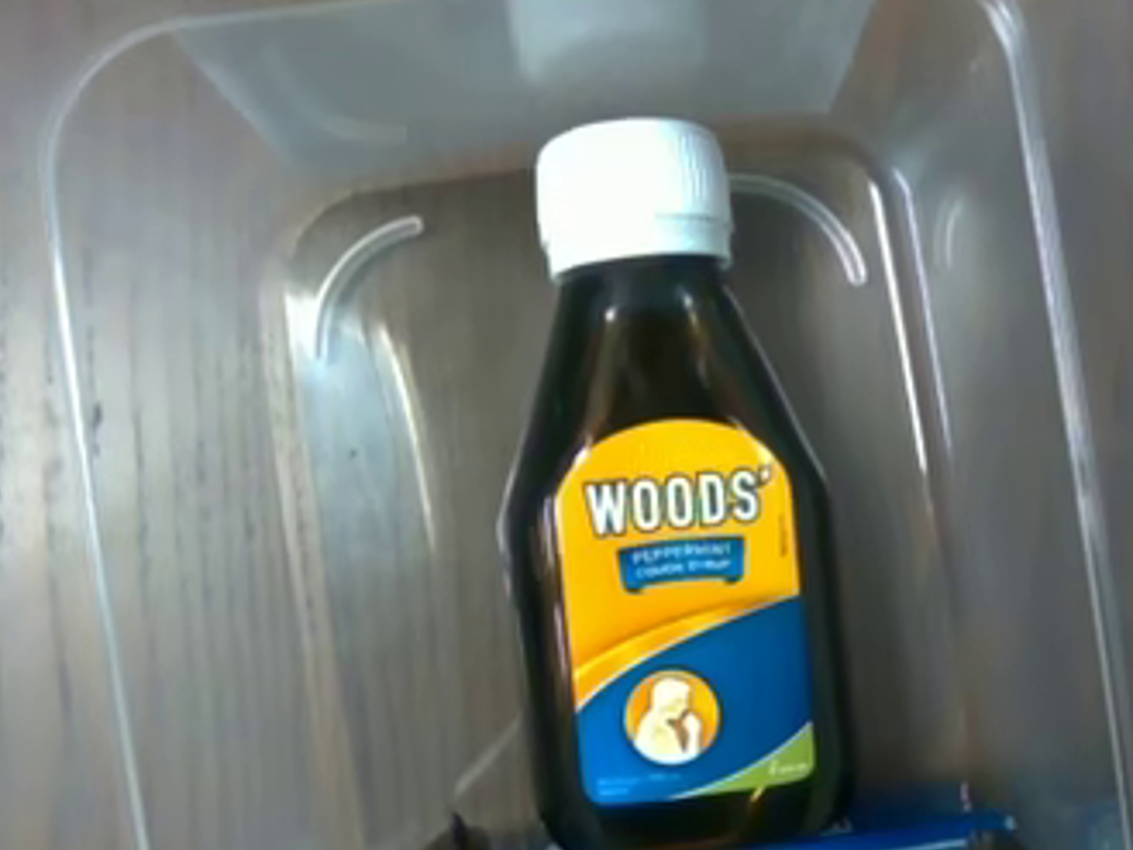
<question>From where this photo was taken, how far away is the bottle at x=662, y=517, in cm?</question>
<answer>16.5 cm</answer>
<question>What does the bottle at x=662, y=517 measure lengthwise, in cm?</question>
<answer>11.2 cm</answer>
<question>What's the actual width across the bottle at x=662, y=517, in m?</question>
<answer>0.048 m</answer>
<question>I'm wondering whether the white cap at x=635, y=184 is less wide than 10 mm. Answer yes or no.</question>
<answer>no</answer>
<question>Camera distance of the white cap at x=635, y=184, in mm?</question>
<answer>171 mm</answer>
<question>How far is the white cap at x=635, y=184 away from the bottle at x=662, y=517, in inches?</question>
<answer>2.0 in</answer>
